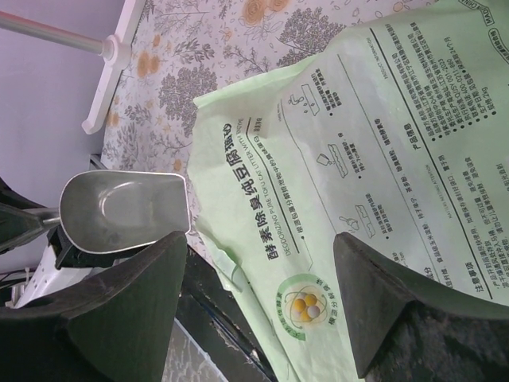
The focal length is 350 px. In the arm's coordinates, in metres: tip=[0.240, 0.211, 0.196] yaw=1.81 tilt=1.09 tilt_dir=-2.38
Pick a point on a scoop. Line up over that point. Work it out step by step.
Scoop: pixel (123, 207)
Spot straight below the gripper: (378, 221)
Error right in the picture ~ -0.235 m
Error up in the picture ~ 0.007 m
Picture right, in the arm's axes = (cos(yaw), sin(yaw)) = (cos(1.81), sin(1.81)) = (-0.237, 0.972)
Picture up, in the arm's axes = (-sin(yaw), cos(yaw)) = (-0.972, -0.237)
Move = error right * picture right + error up * picture up = -0.235 * (-0.237, 0.972) + 0.007 * (-0.972, -0.237) = (0.049, -0.230) m
New position = tip + move = (0.240, 0.211) + (0.049, -0.230) = (0.289, -0.019) m
Length of the move = sqrt(0.049**2 + (-0.230)**2) = 0.235 m
Already lined up (within 0.02 m)? 0.235 >= 0.02, so no
